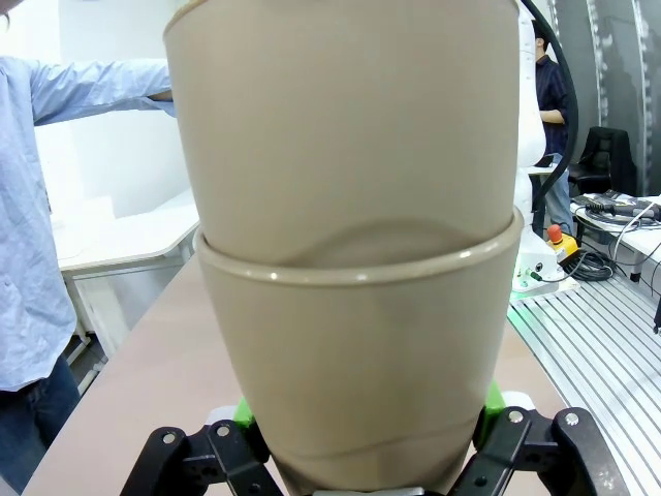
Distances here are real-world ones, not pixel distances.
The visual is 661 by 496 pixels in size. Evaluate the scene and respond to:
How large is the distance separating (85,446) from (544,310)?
33.63 inches

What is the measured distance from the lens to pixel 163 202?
258.7 centimetres

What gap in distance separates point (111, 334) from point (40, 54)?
1733mm

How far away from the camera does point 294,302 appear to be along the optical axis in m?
0.064

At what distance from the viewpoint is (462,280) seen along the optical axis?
63 mm

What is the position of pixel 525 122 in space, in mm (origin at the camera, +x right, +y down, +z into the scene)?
(379, -257, 633)

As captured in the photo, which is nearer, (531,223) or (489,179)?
(489,179)

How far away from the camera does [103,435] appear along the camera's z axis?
1.176 feet

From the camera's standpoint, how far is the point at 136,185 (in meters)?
2.249

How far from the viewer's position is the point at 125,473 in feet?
1.007

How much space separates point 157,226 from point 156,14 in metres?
2.211

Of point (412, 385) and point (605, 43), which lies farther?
point (605, 43)

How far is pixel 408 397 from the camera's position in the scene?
0.238ft

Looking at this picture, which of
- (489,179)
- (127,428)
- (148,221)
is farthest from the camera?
(148,221)

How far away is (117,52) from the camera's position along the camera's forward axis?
1.916 m

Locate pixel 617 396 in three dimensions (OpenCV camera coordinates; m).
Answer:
(0.465, 0.230, 0.450)

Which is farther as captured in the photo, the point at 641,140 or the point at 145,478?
the point at 641,140

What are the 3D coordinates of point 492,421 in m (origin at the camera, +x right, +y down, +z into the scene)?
(0.046, 0.048, 0.094)

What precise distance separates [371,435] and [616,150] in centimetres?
270.3

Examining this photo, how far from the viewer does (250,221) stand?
0.205ft

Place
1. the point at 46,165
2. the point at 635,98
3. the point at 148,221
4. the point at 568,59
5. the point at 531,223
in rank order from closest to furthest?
the point at 531,223 < the point at 148,221 < the point at 46,165 < the point at 635,98 < the point at 568,59

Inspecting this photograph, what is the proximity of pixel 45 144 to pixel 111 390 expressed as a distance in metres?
1.908
